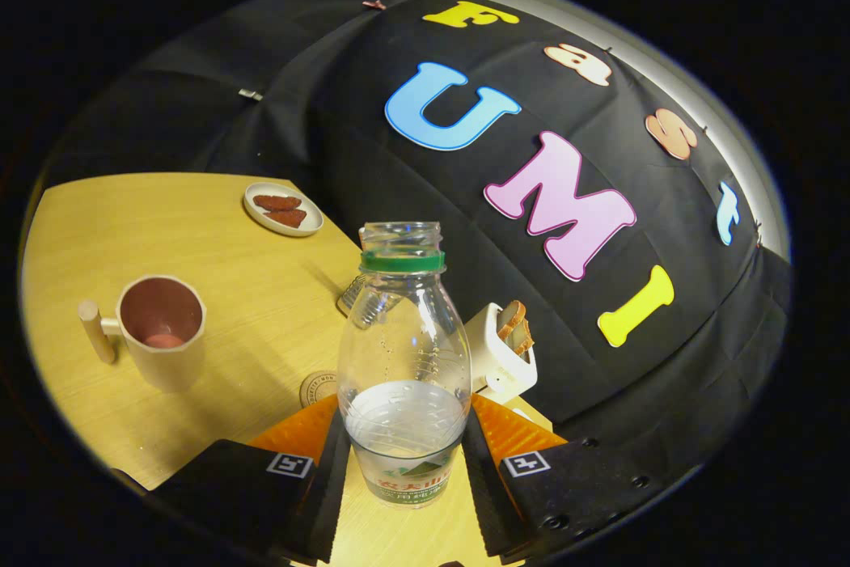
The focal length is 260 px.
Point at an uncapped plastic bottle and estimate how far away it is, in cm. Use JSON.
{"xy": [404, 366], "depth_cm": 9.0}
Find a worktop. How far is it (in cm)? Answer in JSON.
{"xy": [239, 307], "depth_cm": 32.9}
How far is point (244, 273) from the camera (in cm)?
38.4
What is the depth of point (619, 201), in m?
0.49
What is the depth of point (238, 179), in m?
0.61
